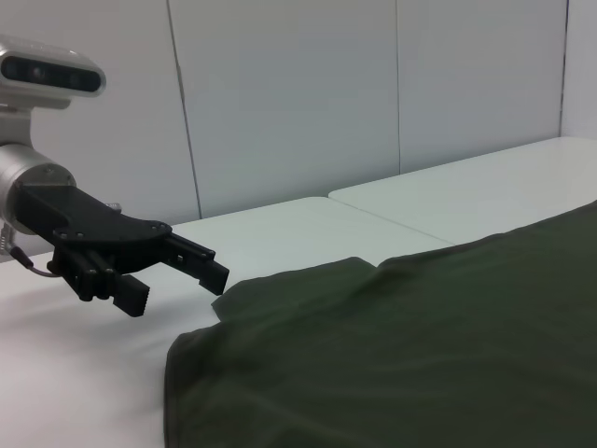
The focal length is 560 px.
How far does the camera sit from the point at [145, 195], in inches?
Estimated at 33.4 inches.

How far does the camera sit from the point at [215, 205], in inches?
Estimated at 35.3 inches.

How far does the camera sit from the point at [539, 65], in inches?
Estimated at 43.7 inches.

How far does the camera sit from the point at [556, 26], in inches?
Estimated at 43.2 inches.

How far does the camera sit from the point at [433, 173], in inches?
Estimated at 39.8 inches.

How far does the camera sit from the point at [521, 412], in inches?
Estimated at 14.4 inches.

